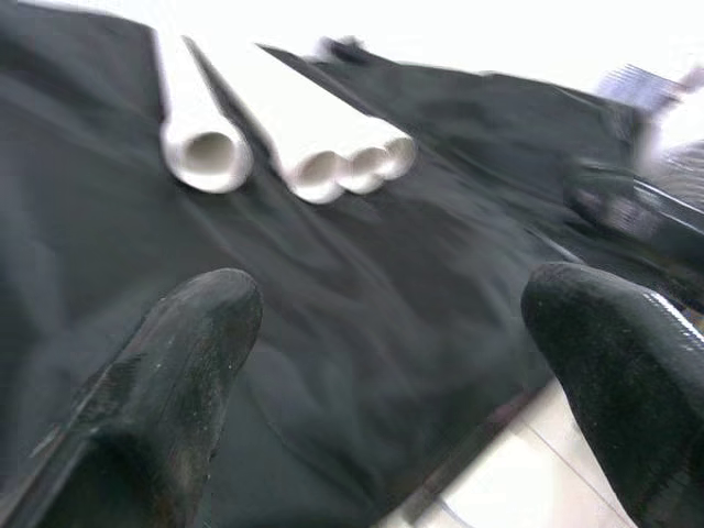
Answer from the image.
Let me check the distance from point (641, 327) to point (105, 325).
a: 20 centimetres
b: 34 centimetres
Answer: a
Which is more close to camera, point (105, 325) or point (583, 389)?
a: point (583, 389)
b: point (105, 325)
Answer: a
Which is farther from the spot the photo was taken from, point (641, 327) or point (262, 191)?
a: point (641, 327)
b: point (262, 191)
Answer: b
